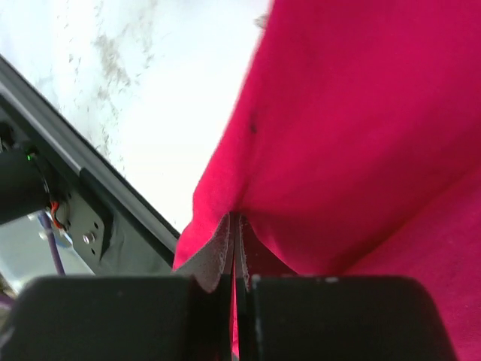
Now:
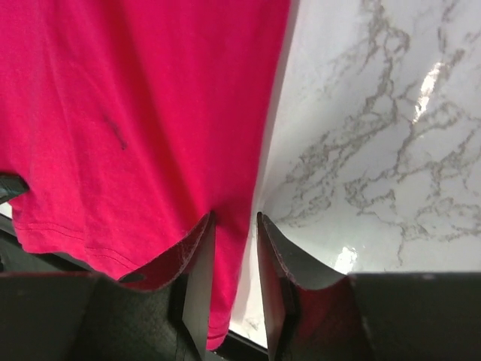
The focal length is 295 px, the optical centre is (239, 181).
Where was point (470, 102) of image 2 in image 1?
out of view
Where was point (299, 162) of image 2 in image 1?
out of view
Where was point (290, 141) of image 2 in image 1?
out of view
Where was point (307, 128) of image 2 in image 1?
out of view
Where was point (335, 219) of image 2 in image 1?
out of view
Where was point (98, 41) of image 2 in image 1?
out of view
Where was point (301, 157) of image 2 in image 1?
out of view
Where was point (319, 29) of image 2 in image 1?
out of view
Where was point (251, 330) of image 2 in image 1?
out of view
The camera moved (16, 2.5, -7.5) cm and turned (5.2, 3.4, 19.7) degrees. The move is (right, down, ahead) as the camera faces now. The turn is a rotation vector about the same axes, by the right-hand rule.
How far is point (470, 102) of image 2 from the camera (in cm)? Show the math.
Match in image 1: out of view, so can't triangulate
Depth ≈ 9.5 cm
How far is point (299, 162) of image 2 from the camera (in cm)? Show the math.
Match in image 1: out of view, so can't triangulate
Depth ≈ 12.9 cm
